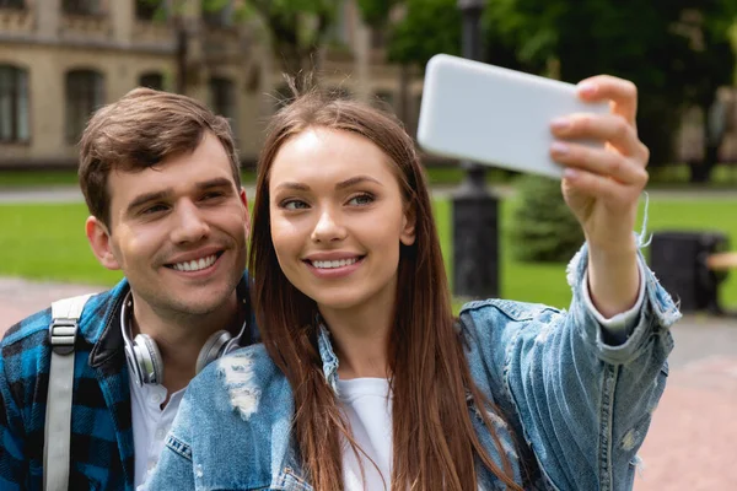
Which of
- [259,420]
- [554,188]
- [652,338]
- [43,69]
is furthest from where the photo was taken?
[43,69]

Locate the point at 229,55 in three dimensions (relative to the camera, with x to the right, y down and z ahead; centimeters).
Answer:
(-502, -683, 3722)

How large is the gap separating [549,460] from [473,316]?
1.14 ft

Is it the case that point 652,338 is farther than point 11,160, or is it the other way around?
point 11,160

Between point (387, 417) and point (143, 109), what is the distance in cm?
100

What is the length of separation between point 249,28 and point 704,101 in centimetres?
1533

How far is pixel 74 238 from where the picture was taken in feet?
51.4

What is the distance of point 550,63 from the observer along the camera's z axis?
3020 centimetres

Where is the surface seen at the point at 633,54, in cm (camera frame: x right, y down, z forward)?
(725, -523, 2831)

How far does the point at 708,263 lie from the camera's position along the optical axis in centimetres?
938

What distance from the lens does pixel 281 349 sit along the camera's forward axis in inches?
83.9

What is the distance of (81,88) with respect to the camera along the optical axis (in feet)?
113

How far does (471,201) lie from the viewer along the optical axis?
30.9 ft

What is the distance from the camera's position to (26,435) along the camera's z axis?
246cm

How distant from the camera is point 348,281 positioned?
2.01 meters

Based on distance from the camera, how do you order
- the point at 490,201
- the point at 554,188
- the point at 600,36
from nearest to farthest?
the point at 490,201
the point at 554,188
the point at 600,36

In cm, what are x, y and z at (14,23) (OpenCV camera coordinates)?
(-1120, -700, 3266)

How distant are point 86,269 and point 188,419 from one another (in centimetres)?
1070

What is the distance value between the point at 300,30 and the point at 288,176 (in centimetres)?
2871

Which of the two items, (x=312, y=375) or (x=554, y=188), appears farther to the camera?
(x=554, y=188)

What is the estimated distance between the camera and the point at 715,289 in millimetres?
9516

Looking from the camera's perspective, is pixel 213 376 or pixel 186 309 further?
pixel 186 309

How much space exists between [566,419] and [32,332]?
1.37 m
